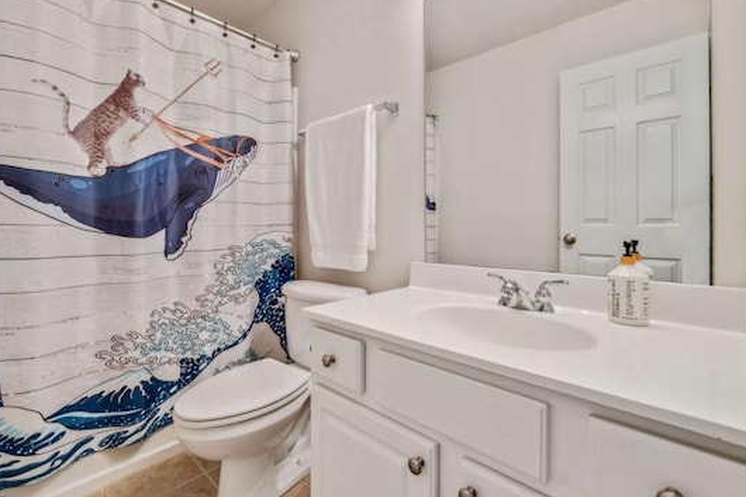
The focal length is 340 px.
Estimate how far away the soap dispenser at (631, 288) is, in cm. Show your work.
Edge pixels: (629, 240), (629, 325)
Actual span ≈ 19.5 cm
Span in pixels = 325 − 240 = 85 px
Depth = focal length × actual span ÷ span in pixels = 340 × 19.5 ÷ 85 = 78.0 cm
